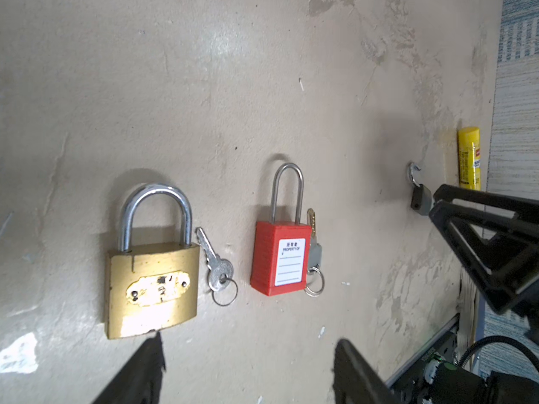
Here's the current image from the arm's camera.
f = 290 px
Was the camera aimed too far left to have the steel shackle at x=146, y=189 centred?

no

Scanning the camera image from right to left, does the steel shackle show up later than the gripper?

yes

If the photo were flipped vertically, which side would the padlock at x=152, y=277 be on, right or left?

left

